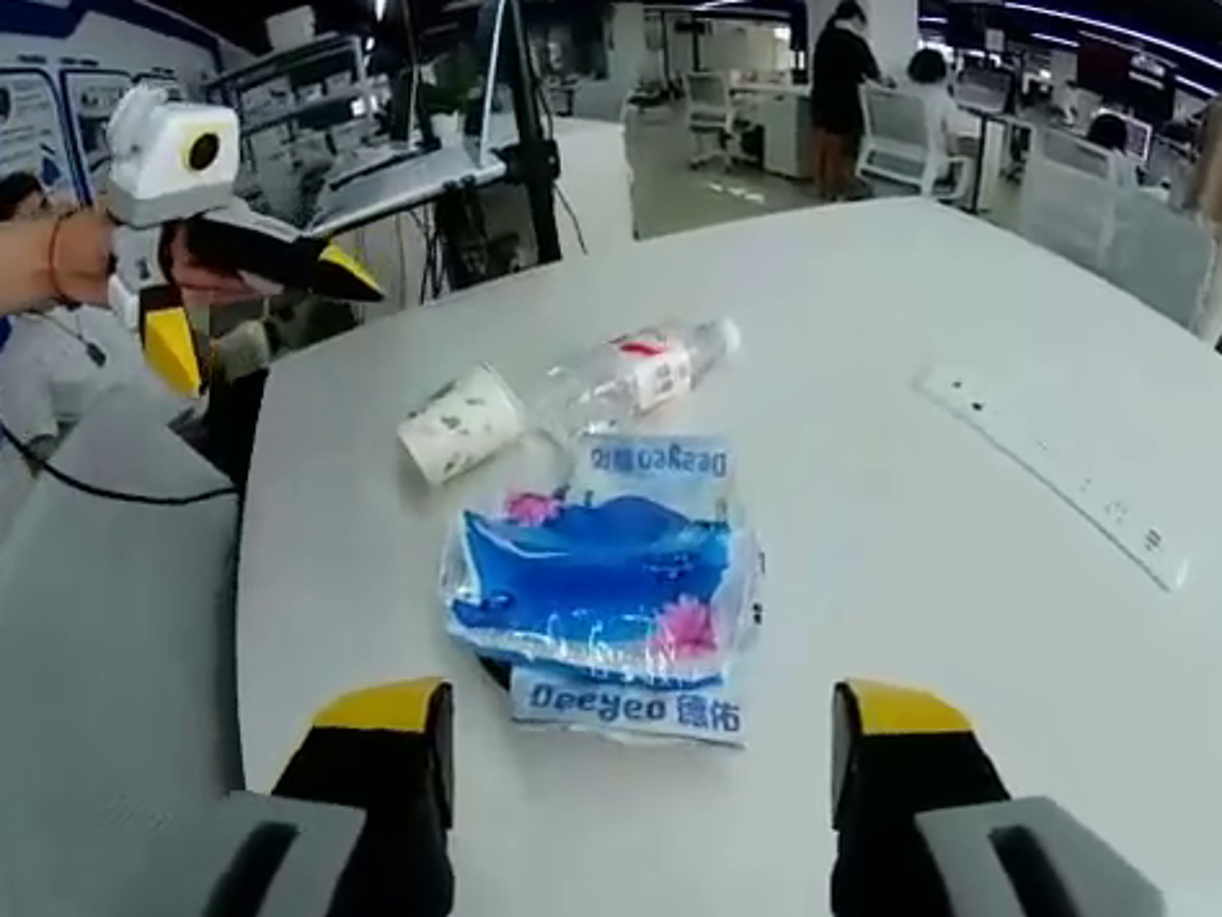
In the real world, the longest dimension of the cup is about 85 millimeters.
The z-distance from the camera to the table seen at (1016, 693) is 218 millimeters.
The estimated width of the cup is 59 millimeters.
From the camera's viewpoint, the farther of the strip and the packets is the strip.
